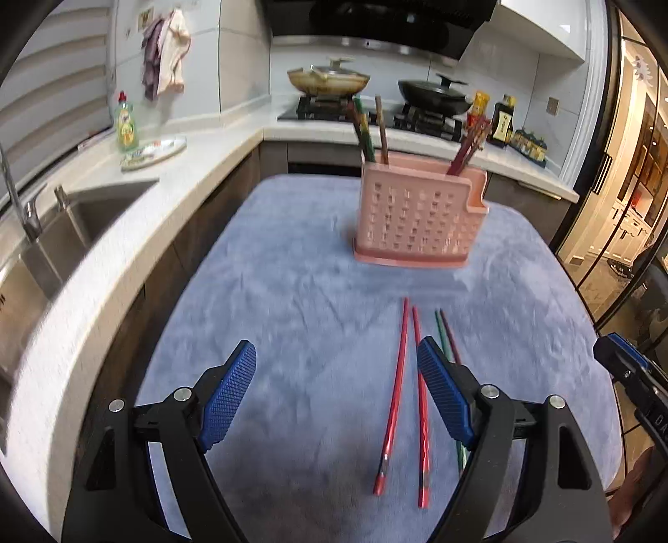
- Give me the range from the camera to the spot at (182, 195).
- 359 millimeters.
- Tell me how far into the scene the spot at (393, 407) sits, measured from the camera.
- 220 millimeters.
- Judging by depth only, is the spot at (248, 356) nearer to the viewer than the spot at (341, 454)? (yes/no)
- Yes.
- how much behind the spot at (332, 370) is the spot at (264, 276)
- 88 millimeters.
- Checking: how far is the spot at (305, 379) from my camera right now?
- 242 millimeters.
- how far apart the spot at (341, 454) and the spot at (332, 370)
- 88 millimeters.
